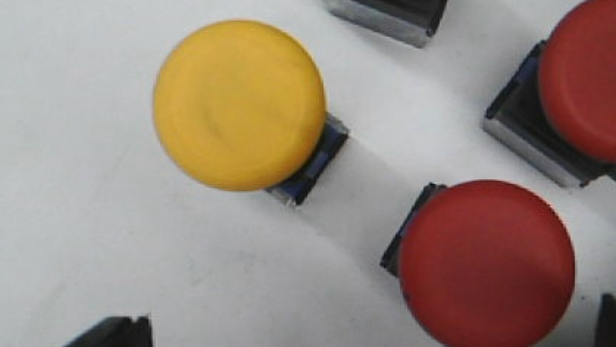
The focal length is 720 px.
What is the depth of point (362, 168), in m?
0.231
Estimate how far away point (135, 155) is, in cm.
23.1
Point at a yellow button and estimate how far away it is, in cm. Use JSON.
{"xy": [238, 105], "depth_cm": 15.7}
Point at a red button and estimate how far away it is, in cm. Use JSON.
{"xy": [487, 266], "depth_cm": 15.4}
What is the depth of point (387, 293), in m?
0.229
